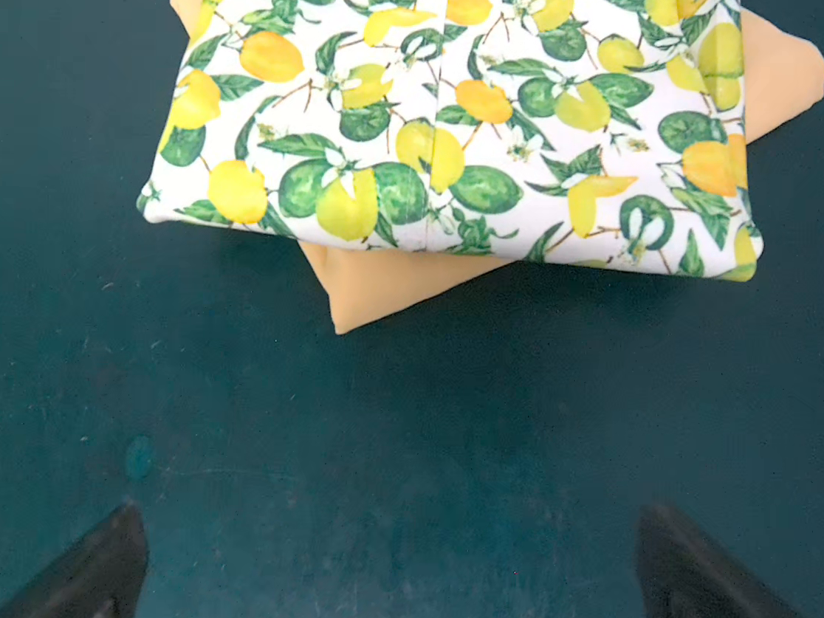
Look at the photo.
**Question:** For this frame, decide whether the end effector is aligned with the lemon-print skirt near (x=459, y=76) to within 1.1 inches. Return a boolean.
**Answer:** false

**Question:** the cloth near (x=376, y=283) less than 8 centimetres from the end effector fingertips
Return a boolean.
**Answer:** false

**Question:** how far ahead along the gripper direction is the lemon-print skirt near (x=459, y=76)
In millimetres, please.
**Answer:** 150

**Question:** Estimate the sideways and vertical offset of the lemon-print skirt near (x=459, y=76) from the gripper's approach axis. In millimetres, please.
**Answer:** right 34, then up 55

